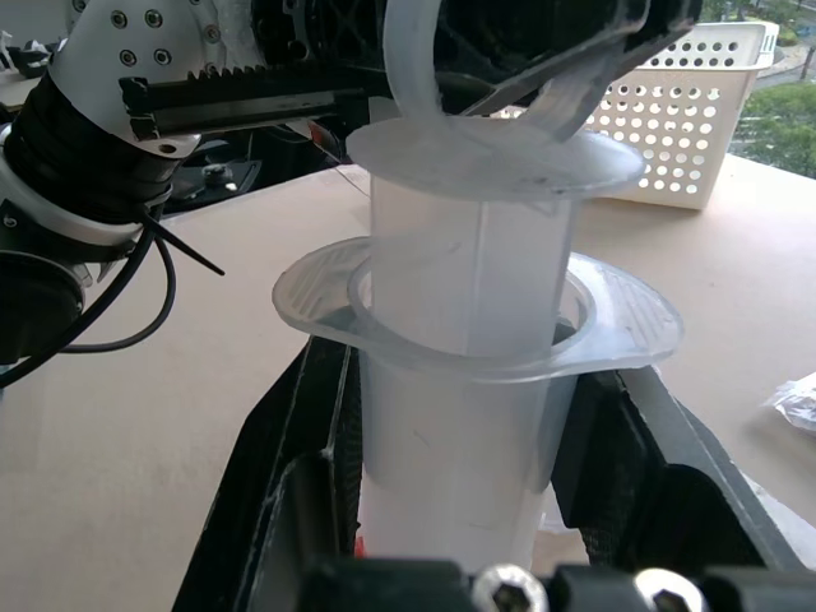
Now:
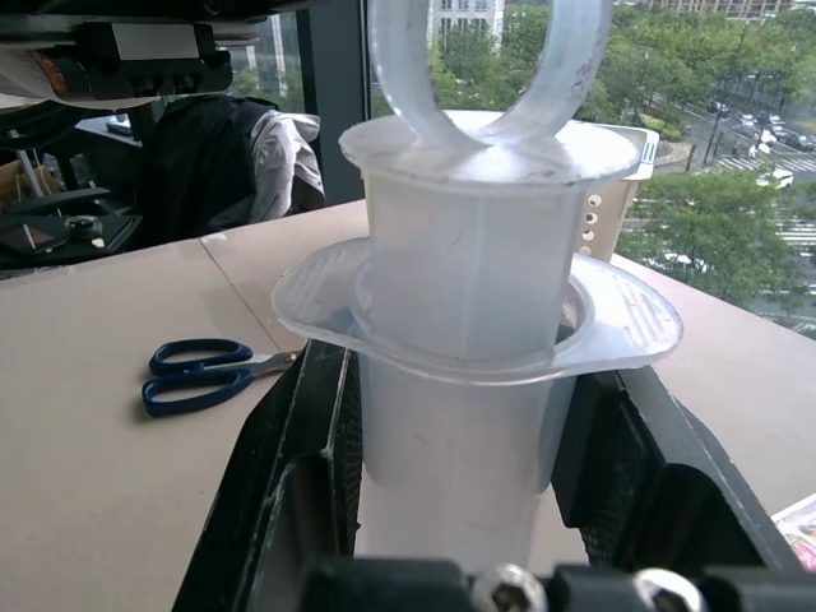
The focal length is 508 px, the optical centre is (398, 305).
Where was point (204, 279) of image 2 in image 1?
[349, 202]
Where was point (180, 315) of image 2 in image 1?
[338, 229]
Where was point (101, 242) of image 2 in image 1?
[233, 186]
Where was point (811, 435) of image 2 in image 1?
out of view
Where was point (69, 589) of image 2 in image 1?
hidden
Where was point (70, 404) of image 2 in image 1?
hidden
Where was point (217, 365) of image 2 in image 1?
hidden
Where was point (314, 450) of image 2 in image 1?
on the gripper
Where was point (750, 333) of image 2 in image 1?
out of view
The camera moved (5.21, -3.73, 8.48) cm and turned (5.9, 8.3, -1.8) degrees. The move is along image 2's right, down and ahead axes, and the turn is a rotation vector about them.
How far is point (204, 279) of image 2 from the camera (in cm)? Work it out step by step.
In image 1: (349, 202)
Lens distortion: small
Corrected for the turn = (349, 202) rotated by (-5.9, -8.3, 1.8) degrees = (277, 251)
Parallax in x = 277 - 204 = 73 px
Pixels from centre = 277 - 398 = -121 px
Depth = (focal length × move right - pixels from centre × move ahead) / parallax = (508 × 5.21 - (-121) × 8.48) / 73 = (2646.68 - (-1026.08)) / 73 = 3672.76 / 73 = 50.3 cm
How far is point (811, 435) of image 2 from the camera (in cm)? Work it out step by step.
In image 1: out of view, so can't triangulate
Depth by eye ≈ 28.8 cm
